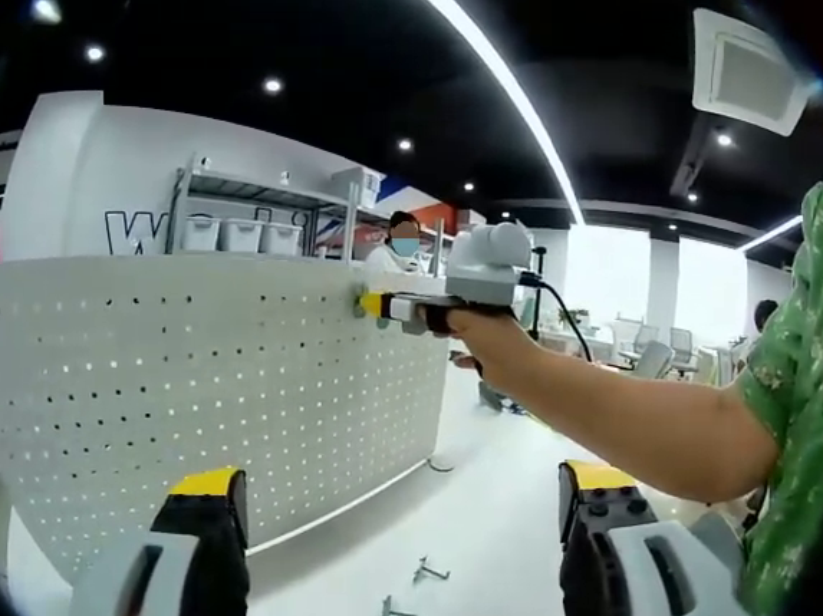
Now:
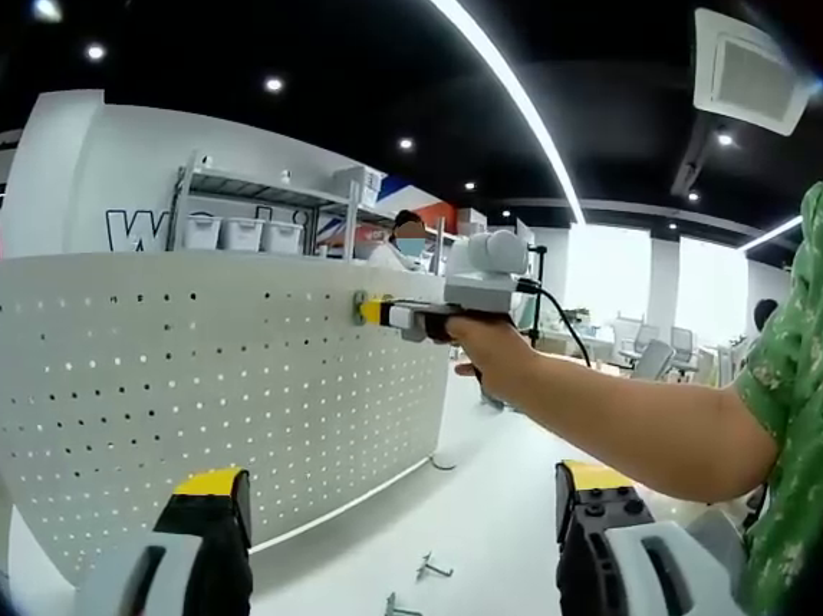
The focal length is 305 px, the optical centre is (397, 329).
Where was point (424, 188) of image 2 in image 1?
[423, 189]
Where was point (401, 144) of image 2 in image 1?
[400, 145]
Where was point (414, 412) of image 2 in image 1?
[411, 414]
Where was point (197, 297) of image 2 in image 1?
[195, 300]
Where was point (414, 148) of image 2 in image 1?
[413, 149]
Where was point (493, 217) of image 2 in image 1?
[492, 217]
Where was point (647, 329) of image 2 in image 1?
[646, 330]
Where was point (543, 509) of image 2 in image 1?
[543, 511]
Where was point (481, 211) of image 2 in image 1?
[480, 212]
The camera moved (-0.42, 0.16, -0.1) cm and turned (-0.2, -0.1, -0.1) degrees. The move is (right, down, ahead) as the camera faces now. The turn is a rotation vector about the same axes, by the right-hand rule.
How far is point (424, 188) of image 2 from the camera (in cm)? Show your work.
Match in image 1: (423, 189)
Lens distortion: too large to triangulate
Estimated depth ≈ 430.7 cm
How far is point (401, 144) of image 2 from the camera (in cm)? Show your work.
Match in image 1: (400, 145)
Lens distortion: too large to triangulate
Estimated depth ≈ 333.0 cm
